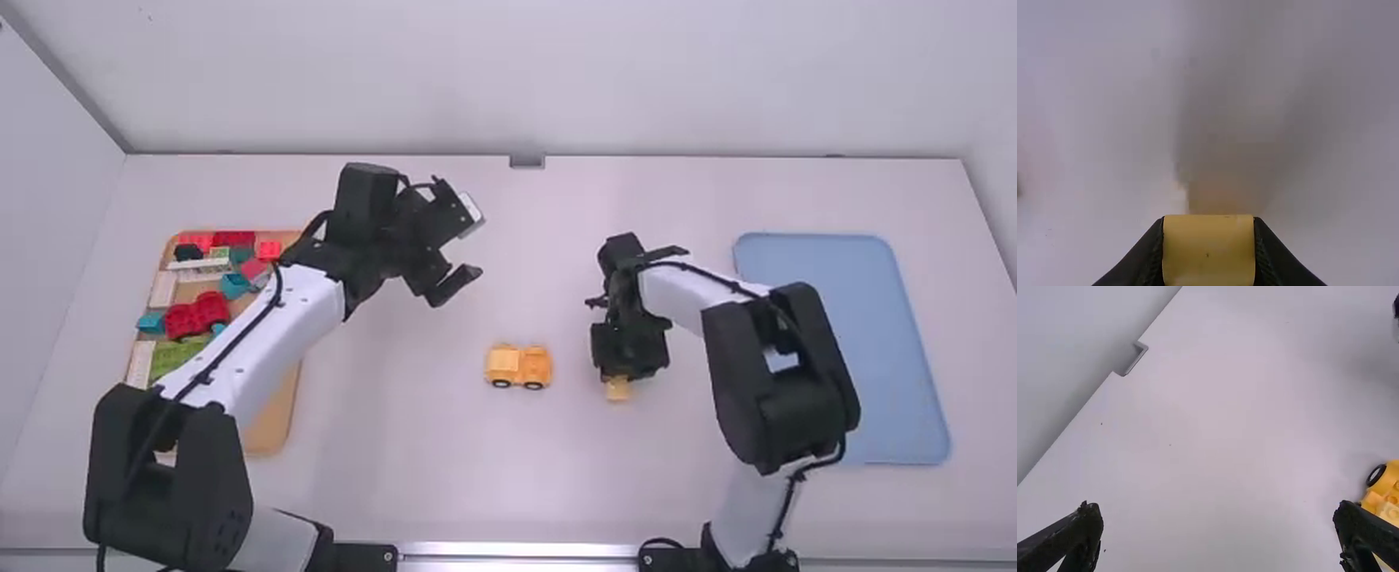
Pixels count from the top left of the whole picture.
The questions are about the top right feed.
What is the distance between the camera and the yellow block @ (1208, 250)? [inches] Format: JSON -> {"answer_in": 3.0}
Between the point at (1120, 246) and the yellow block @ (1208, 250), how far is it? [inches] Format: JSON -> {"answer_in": 3.4}
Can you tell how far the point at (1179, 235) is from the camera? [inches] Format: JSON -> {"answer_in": 3.1}
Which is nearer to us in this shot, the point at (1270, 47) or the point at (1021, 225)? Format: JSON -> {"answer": "point at (1270, 47)"}
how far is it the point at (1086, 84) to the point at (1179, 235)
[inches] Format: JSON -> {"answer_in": 2.5}
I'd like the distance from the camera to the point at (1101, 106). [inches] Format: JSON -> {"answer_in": 3.6}
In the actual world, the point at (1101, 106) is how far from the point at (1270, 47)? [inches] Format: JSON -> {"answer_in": 2.5}
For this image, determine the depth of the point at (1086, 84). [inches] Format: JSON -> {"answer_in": 3.4}
